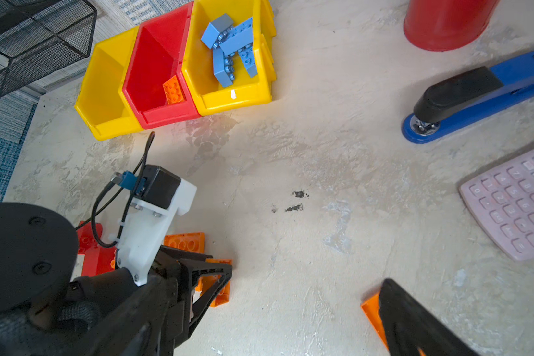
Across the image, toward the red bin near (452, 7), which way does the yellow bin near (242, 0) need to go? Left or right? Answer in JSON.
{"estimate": "right"}
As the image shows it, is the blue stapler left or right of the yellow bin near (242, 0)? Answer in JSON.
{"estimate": "right"}
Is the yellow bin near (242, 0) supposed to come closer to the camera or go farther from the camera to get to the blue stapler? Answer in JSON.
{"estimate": "closer"}
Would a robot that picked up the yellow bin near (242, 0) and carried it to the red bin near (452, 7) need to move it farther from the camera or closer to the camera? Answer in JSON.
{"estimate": "closer"}
